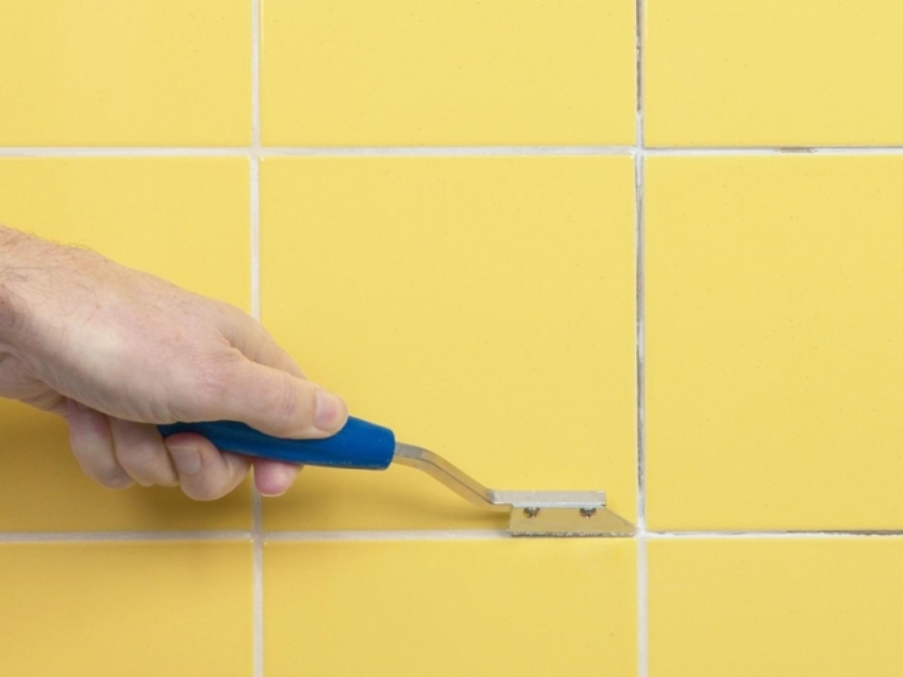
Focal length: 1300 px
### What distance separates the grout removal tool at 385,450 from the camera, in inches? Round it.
About 20 in

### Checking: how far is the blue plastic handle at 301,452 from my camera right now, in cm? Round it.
About 50 cm

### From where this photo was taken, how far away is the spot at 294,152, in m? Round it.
About 0.55 m

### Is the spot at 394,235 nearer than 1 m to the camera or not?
Yes

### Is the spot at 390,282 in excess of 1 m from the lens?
No

